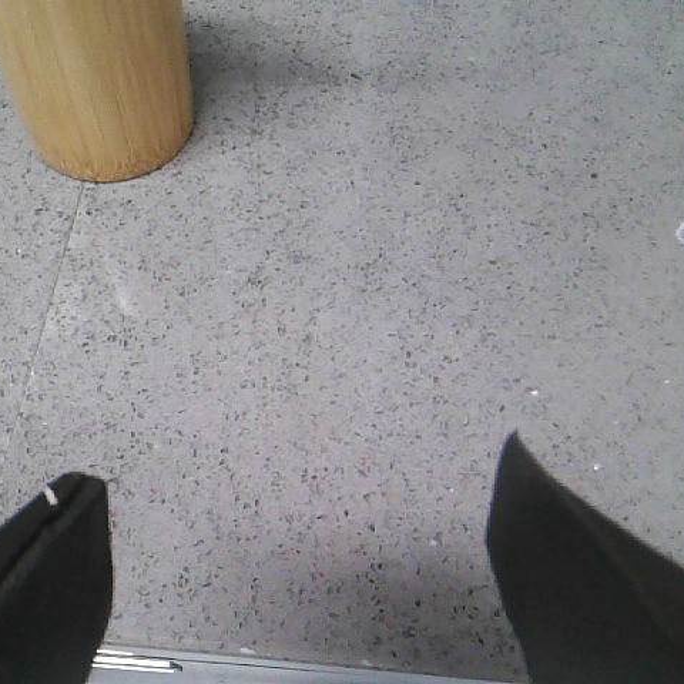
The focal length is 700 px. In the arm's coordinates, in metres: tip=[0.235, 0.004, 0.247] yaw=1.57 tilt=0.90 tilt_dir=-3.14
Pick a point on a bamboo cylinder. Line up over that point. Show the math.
Bamboo cylinder: at (94, 70)
Spot straight below the gripper: (303, 634)
Offset right in the image ~ -0.076 m
Offset up in the image ~ 0.195 m
Image right, in the arm's axes = (cos(yaw), sin(yaw)) = (cos(1.57), sin(1.57)) = (0.001, 1.000)
Image up, in the arm's axes = (-sin(yaw), cos(yaw)) = (-1.000, 0.001)
Move = offset right * image right + offset up * image up = -0.076 * (0.001, 1.000) + 0.195 * (-1.000, 0.001) = (-0.195, -0.076) m
Goal = tip + move = (0.235, 0.004) + (-0.195, -0.076) = (0.040, -0.072) m
Length of the move = sqrt((-0.195)**2 + (-0.076)**2) = 0.209 m
Lined up to begin with (within 0.02 m)? 0.209 >= 0.02, so no
